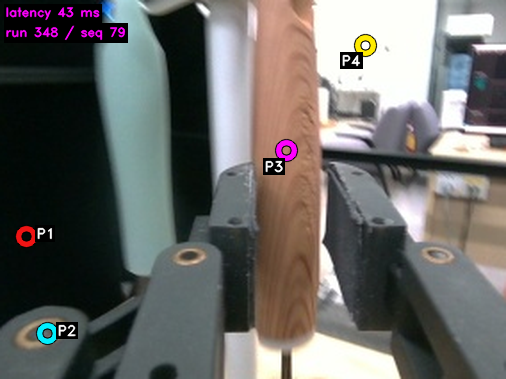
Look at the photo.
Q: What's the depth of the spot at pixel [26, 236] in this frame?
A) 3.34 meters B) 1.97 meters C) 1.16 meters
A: C) 1.16 meters
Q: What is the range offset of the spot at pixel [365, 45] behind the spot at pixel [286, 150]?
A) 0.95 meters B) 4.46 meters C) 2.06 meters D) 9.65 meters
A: B) 4.46 meters
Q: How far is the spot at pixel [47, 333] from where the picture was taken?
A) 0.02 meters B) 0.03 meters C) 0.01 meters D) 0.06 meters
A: D) 0.06 meters
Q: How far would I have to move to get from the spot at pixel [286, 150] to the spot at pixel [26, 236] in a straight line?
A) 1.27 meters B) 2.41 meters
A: A) 1.27 meters
